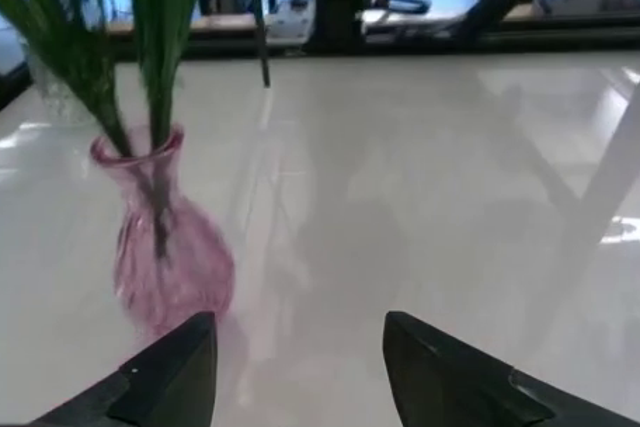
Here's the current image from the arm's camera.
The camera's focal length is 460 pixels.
Measured from the fingertips, the pink vase near (162, 259) is eleven centimetres away.
